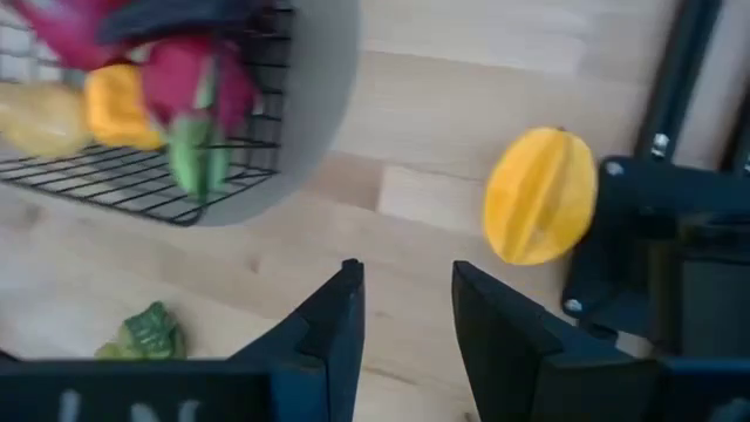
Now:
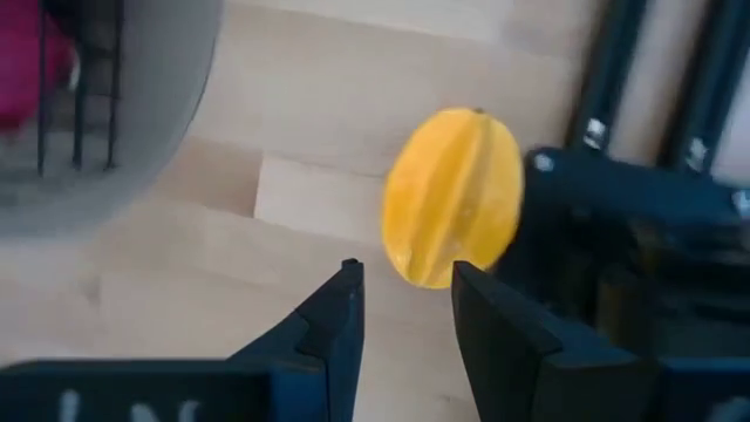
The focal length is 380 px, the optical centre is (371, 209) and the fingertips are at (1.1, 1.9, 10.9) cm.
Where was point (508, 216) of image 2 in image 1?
[583, 212]
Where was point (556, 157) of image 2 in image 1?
[626, 164]
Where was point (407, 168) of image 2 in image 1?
[502, 176]
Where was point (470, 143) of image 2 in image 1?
[553, 156]
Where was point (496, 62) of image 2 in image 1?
[573, 89]
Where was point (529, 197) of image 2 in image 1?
[601, 196]
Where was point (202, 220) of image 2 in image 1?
[336, 213]
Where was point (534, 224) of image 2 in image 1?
[606, 217]
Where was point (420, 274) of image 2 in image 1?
[511, 255]
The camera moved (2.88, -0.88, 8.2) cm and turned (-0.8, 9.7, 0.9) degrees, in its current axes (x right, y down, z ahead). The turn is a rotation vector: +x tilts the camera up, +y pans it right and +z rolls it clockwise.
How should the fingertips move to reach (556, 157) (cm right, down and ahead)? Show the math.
Match in image 1: (626, 164)
Lens distortion: small, but the parallax is too slight for a reliable depth
Estimated depth ~ 21.4 cm
Right of the camera = (x - centre x) * depth / focal length = (556 - 371) * 21.4 / 380 = 10.4 cm
Down from the camera = (y - centre y) * depth / focal length = (157 - 209) * 21.4 / 380 = -2.9 cm
Offset = (right, down, depth) - fingertips = (10.4, -2.9, 21.4) - (1.1, 1.9, 10.9) = (9.3, -4.8, 10.5) cm
Between the fingers? no
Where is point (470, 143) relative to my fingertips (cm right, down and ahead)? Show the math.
Match in image 1: (553, 156)
Lens distortion: small
Without the rotation = (553, 156) rotated by (0.8, -9.7, -0.9) degrees = (479, 152)
Shift in x = 479 - 470 = 9 px, too small to triangulate
Estimated depth ~ 19.8 cm
Right of the camera = (x - centre x) * depth / focal length = (470 - 371) * 19.8 / 380 = 5.2 cm
Down from the camera = (y - centre y) * depth / focal length = (143 - 209) * 19.8 / 380 = -3.4 cm
Offset = (right, down, depth) - fingertips = (5.2, -3.4, 19.8) - (1.1, 1.9, 10.9) = (4.1, -5.3, 8.9) cm
Between the fingers? no
